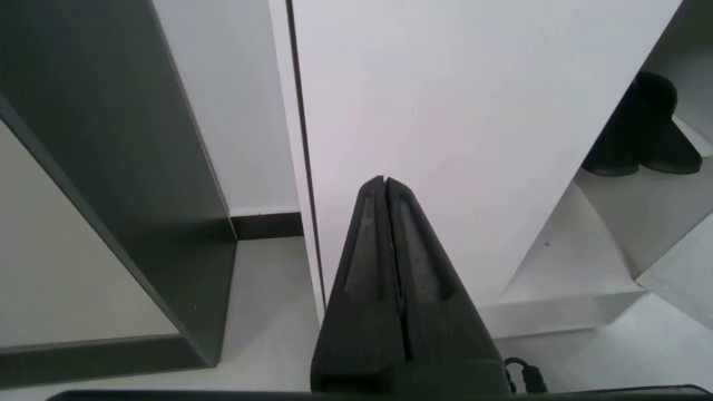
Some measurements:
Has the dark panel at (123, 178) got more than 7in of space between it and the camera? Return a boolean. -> true
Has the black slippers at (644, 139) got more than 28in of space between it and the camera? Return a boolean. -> false
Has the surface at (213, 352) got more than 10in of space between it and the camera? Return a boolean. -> true
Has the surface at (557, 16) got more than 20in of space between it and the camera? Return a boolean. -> false
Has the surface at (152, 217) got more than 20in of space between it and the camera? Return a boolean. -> false
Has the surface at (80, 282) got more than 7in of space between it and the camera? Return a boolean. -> true
